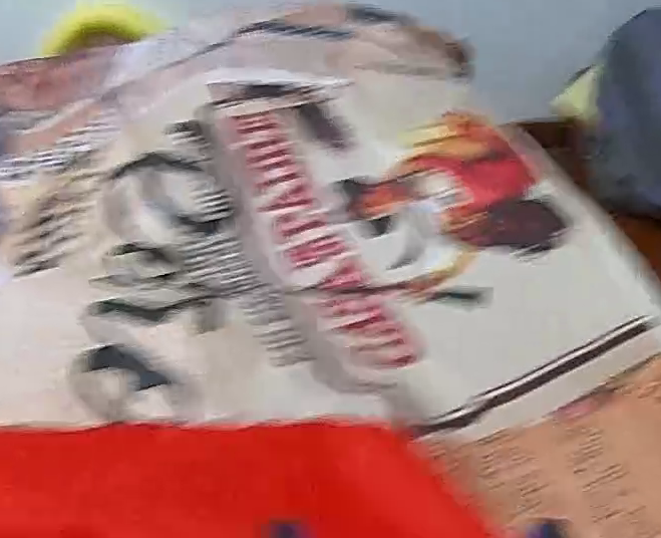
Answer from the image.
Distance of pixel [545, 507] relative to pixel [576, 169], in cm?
130.3 cm

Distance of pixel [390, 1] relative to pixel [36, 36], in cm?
80.0 cm

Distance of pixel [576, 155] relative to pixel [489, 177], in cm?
111.0 cm

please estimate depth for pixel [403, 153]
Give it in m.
0.456 m

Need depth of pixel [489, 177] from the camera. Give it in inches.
17.2 in

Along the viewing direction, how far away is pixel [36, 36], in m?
1.245 m

